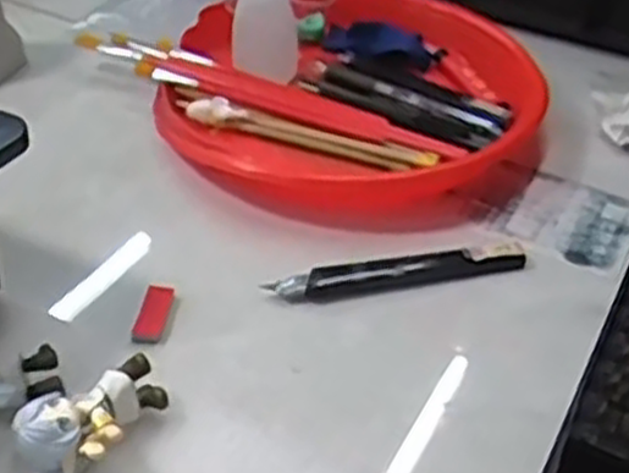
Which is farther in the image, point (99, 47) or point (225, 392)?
point (99, 47)

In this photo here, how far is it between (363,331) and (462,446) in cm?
7.9

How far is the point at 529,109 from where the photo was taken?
578 mm

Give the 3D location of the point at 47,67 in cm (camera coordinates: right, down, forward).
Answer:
(-18.1, -11.4, 63.0)

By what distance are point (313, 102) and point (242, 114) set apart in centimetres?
4.9

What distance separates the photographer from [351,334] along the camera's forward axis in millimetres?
452

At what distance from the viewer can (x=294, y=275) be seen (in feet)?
1.568

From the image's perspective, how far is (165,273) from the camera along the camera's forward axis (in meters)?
0.474

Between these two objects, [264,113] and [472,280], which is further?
[264,113]

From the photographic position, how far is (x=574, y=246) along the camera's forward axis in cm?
52.1

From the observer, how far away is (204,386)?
0.418 metres

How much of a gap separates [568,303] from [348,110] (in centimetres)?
19.0

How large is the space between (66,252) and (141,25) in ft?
0.828

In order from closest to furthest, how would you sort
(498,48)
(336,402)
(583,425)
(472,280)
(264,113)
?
(336,402)
(472,280)
(264,113)
(498,48)
(583,425)

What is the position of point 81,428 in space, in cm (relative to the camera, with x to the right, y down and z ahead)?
(-9.2, 7.5, 36.7)

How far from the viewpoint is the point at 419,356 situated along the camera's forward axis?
442mm

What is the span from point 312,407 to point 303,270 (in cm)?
8.9

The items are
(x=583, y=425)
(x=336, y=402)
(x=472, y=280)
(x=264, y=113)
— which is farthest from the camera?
(x=583, y=425)

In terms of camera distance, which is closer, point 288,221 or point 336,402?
point 336,402

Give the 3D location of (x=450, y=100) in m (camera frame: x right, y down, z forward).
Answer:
(0.088, -0.088, 0.607)

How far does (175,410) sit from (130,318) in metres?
0.064

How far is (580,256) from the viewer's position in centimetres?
51.4

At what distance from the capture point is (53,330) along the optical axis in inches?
17.42
